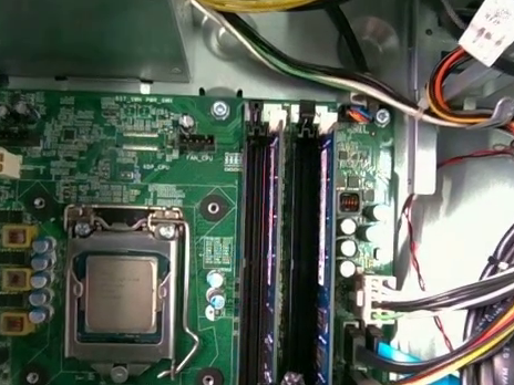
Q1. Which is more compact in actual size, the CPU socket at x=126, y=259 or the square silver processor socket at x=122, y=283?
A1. the square silver processor socket

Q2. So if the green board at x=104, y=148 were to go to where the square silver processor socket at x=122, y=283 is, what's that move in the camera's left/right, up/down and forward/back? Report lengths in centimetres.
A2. 1.0 cm right / 5.8 cm down / 0.7 cm back

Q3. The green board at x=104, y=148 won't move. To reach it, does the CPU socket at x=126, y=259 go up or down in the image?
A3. up

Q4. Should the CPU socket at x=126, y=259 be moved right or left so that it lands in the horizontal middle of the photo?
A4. right

